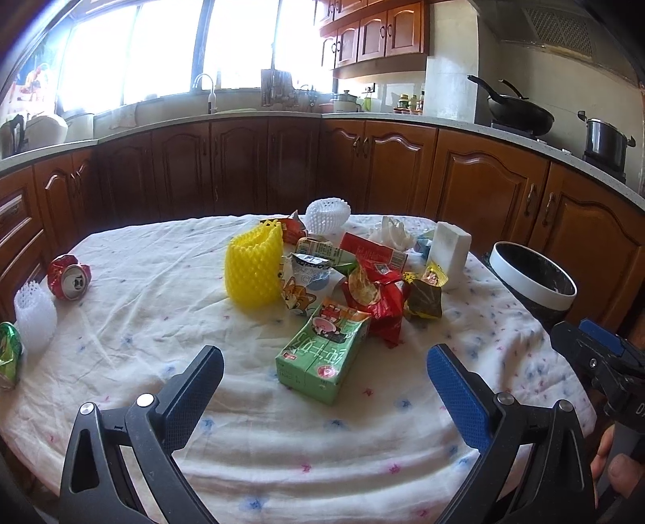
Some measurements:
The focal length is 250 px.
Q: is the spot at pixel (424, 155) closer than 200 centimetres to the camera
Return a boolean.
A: true
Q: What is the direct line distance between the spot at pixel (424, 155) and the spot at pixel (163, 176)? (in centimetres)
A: 131.4 centimetres
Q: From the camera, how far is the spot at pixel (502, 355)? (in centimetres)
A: 19.6 centimetres
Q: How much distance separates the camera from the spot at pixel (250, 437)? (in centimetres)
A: 14.2 centimetres
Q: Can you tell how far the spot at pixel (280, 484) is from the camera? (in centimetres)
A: 11.5 centimetres
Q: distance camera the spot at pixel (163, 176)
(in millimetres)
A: 1085 millimetres
